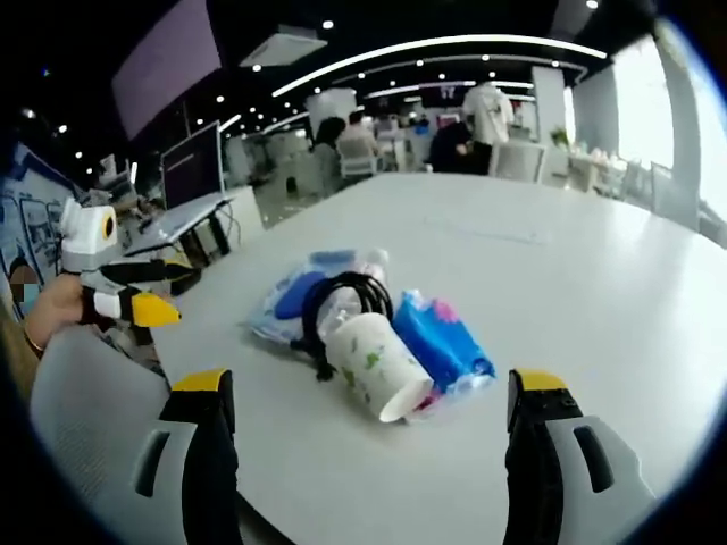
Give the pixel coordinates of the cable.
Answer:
(341, 301)

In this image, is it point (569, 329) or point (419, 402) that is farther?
point (569, 329)

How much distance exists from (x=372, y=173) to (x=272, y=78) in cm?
316.4

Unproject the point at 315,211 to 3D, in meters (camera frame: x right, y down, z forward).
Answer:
(-0.173, -0.183, 0.758)

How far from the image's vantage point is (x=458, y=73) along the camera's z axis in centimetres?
380.1

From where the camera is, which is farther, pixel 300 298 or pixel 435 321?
pixel 300 298

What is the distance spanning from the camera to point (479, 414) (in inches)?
6.74

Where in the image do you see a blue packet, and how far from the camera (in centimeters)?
(445,342), 21.7 centimeters

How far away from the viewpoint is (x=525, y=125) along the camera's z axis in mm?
3802

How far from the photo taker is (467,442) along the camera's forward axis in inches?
5.99

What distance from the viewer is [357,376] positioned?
0.18 m

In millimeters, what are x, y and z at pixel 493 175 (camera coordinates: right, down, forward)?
(803, -594, 1320)

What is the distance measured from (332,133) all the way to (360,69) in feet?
8.29

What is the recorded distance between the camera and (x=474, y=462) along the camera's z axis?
0.13 meters

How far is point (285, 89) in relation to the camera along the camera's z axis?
12.961 ft

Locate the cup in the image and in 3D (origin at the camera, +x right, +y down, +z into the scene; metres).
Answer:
[379,366], at (0.009, 0.074, 0.170)

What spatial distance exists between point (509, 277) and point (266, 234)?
24.41 inches

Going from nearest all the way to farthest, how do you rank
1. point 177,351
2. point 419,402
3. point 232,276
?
1. point 419,402
2. point 177,351
3. point 232,276

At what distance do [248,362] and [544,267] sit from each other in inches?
18.60

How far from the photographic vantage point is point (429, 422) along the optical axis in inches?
6.98
